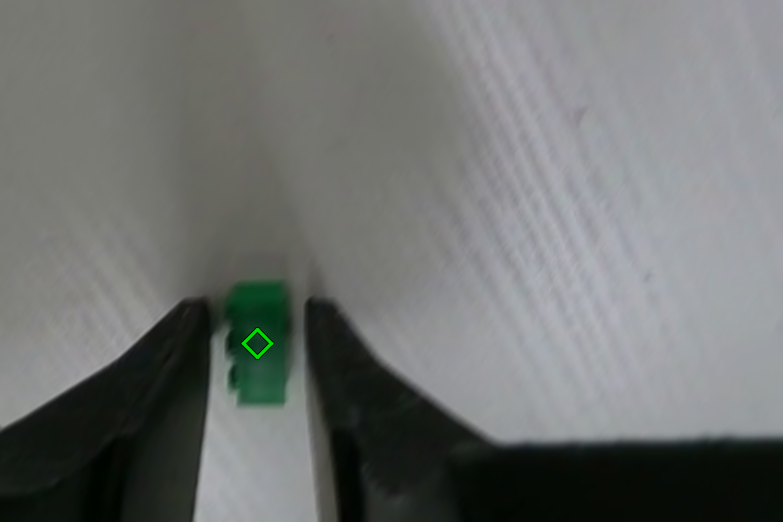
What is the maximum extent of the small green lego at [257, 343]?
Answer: Looks like 24 mm.
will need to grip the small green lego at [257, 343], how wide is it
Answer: About 12 mm, judging by the image.
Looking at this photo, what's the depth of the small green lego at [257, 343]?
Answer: Approximately 145 mm.
